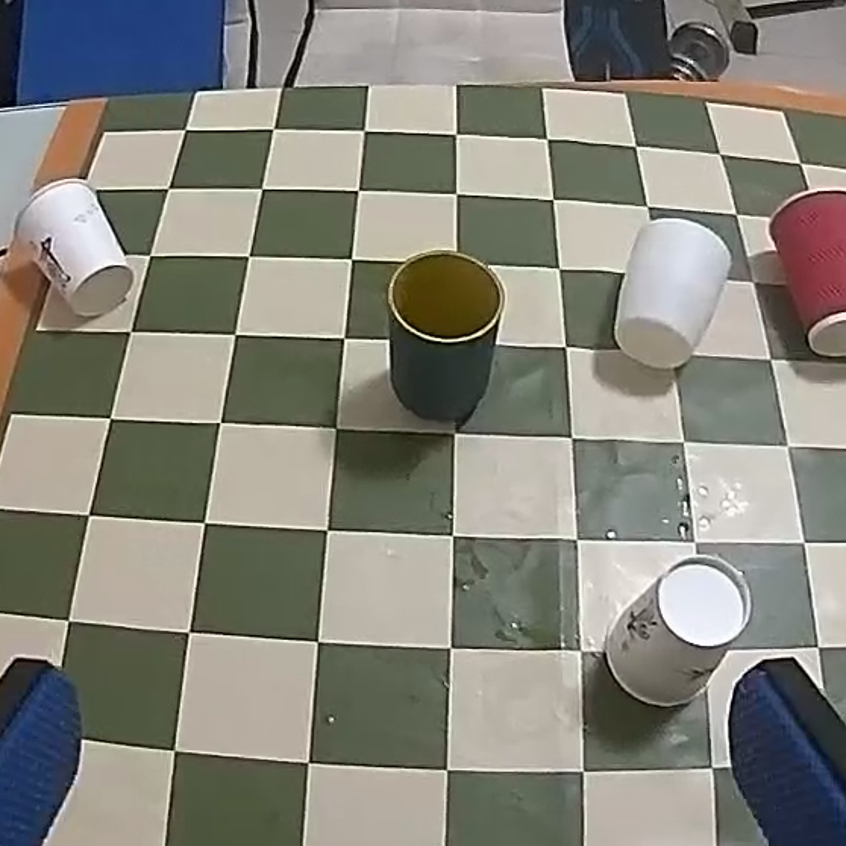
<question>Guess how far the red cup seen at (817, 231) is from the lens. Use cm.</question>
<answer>65 centimeters</answer>
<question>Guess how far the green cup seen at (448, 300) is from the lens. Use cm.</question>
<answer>60 centimeters</answer>
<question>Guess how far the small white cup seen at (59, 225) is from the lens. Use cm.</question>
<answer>65 centimeters</answer>
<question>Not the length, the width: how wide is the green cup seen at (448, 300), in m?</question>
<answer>0.06 meters</answer>
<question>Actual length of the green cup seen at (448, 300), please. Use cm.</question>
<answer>11 centimeters</answer>
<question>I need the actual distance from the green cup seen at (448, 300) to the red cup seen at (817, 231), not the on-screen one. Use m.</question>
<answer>0.30 meters</answer>
